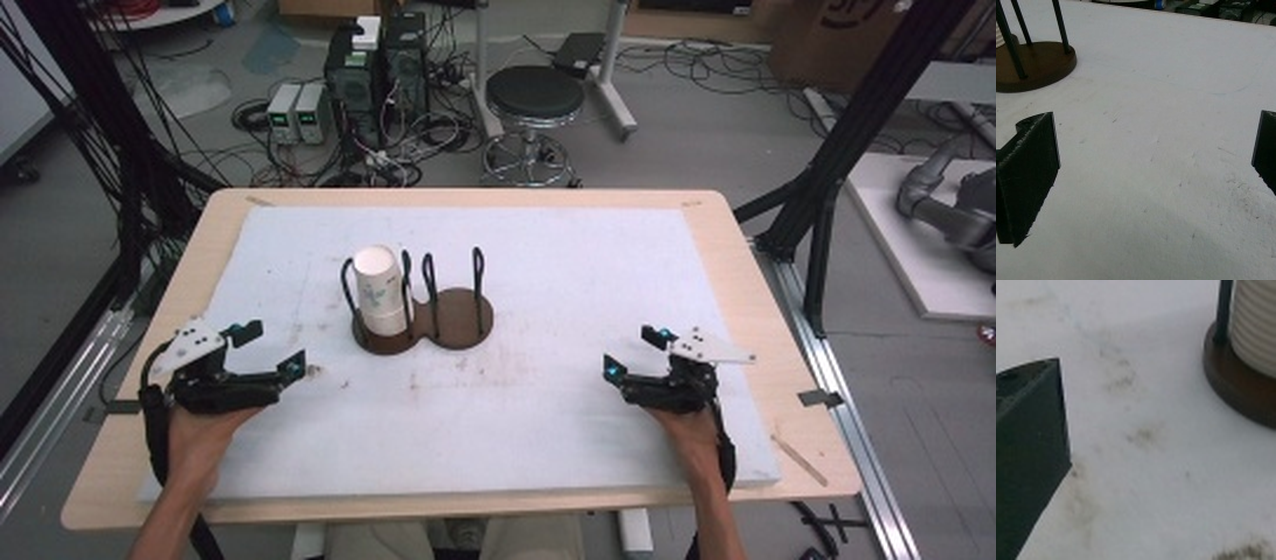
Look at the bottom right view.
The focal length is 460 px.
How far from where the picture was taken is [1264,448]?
0.658ft

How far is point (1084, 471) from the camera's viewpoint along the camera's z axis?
194 mm

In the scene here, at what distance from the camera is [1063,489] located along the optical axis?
188 millimetres

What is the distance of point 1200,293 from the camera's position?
11.85 inches

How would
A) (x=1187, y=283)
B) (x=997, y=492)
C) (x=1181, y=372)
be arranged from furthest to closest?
1. (x=1187, y=283)
2. (x=1181, y=372)
3. (x=997, y=492)

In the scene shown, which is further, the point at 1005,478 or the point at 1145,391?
the point at 1145,391

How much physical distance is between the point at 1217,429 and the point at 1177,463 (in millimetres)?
29

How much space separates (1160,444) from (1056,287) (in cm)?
15.4

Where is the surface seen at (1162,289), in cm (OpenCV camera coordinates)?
(1.8, -8.8, 30.5)

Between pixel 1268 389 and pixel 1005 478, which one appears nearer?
pixel 1005 478

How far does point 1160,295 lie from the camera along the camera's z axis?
0.981 feet

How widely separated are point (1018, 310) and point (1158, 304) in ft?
0.275

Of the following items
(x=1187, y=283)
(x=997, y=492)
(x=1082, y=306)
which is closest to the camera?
(x=997, y=492)

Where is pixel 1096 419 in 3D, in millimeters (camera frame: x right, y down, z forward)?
(-17, -1, 217)

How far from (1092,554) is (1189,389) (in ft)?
0.319

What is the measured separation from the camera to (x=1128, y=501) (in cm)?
18.3

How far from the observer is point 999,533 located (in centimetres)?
7.9

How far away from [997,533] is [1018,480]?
0.010m

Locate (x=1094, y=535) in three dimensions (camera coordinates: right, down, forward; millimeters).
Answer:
(-14, 40, 172)

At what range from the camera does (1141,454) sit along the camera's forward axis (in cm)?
20.0

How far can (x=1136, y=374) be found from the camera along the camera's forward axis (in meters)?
0.240

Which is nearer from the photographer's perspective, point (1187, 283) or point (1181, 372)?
point (1181, 372)

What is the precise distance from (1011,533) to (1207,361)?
166 millimetres
